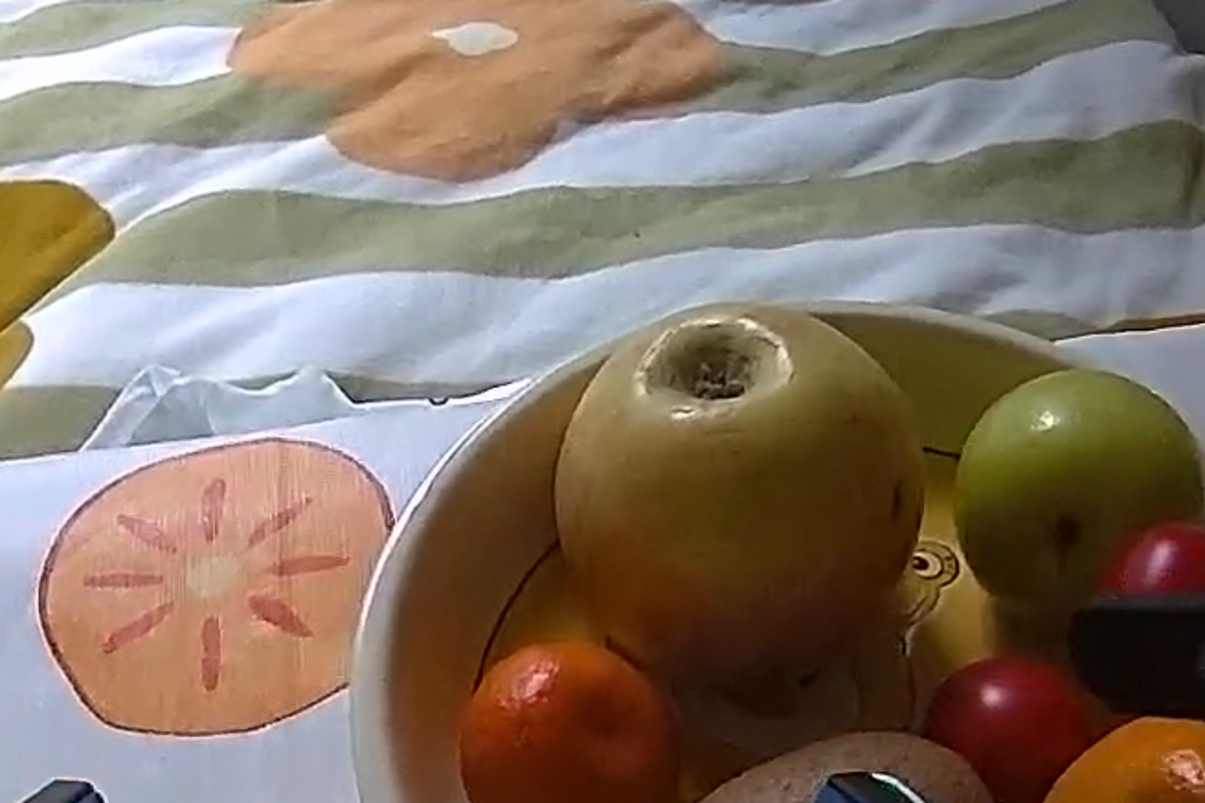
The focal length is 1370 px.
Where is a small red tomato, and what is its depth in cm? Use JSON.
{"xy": [1172, 555], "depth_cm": 21.9}
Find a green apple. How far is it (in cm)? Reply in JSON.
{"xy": [1069, 465], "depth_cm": 24.7}
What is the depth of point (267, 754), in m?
0.268
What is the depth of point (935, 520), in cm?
29.4
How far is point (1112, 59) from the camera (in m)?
0.727
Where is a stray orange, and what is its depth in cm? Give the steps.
Pixel: (570, 730)
Edges: (459, 766), (678, 738)
Size in the image = √((678 − 459)² + (766 − 738)²) = 221 px
Real size ≈ 3.8 cm
Depth = focal length × real size / size in the image = 1370 × 3.8 / 221 = 23.6 cm
